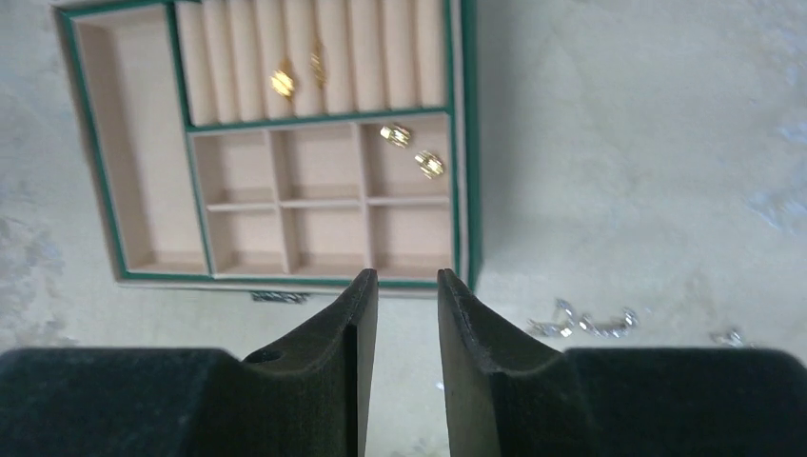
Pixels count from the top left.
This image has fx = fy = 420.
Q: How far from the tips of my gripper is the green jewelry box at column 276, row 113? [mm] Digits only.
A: 121
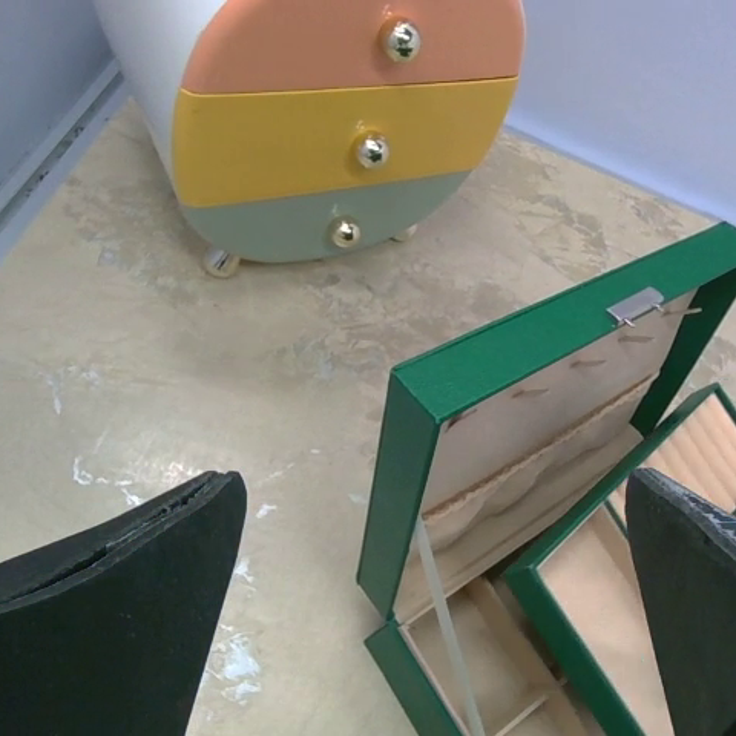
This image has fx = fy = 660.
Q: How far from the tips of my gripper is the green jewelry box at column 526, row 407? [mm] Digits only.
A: 181
